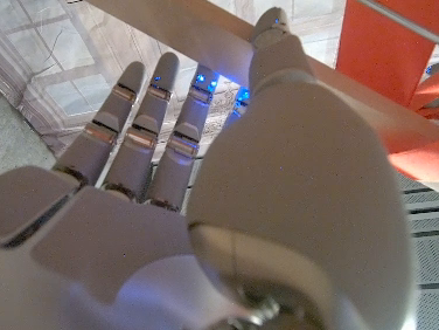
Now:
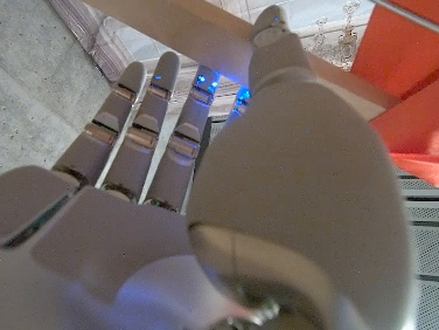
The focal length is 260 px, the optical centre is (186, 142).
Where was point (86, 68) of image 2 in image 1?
[14, 122]
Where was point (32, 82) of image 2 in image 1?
out of view
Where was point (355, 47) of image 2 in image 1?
hidden
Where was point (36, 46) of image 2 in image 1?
out of view
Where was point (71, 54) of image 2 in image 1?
out of view
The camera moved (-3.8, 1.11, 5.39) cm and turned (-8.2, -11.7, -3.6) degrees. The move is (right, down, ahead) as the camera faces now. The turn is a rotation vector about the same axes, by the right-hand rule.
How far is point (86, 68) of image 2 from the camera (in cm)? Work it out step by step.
In image 1: (14, 122)
Lens distortion: small, but non-square pixels can throw off triangulation
Depth by eye ≈ 81.8 cm
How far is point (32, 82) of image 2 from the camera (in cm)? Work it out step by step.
In image 1: out of view, so can't triangulate
Depth by eye ≈ 64.2 cm
